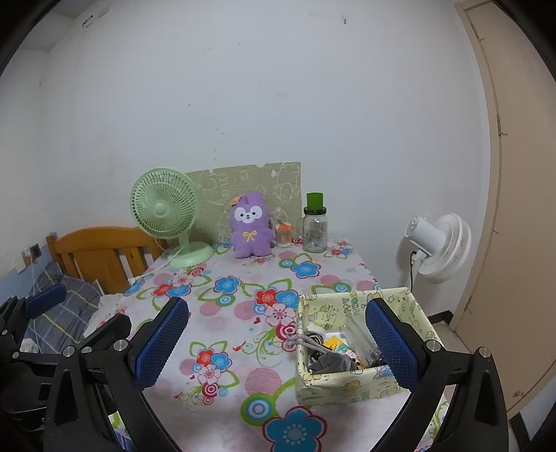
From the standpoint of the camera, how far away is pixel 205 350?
34.6 centimetres

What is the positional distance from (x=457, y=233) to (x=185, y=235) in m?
0.959

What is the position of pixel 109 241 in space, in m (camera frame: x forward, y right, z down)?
(0.771, -0.768, 0.013)

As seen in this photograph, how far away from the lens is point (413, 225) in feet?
2.219

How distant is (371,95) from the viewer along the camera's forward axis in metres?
0.616

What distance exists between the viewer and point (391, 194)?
0.764 m

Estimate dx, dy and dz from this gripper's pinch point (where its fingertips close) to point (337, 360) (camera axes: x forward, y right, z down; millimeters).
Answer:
(87, 71, 107)

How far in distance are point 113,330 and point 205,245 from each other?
666 millimetres

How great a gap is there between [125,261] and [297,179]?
86.3cm

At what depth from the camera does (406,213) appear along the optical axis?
2.600 feet

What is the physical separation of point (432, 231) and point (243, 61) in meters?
0.924

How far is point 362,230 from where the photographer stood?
0.819 metres

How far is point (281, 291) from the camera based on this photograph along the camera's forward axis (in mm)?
512

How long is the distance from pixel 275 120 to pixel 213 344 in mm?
691

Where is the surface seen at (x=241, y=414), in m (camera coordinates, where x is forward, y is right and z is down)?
(0.228, -0.050, 0.254)

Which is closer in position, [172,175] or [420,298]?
[172,175]

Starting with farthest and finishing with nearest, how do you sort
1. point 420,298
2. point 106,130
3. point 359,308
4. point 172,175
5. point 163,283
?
point 420,298 → point 106,130 → point 163,283 → point 172,175 → point 359,308

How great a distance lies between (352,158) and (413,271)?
0.501 metres

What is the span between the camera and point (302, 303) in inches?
12.68

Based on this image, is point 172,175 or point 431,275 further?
point 431,275

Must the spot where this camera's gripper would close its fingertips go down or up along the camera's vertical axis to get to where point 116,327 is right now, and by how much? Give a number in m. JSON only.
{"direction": "down", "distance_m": 0.022}

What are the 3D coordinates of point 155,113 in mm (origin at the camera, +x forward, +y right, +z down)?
(624, -462, -479)

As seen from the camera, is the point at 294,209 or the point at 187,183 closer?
the point at 187,183

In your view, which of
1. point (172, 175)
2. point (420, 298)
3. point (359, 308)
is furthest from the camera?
point (420, 298)

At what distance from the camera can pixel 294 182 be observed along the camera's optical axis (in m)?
0.751

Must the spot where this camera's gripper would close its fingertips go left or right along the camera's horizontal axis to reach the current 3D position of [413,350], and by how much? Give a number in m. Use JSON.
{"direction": "right", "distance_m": 0.054}

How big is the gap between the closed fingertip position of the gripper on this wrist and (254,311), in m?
0.348
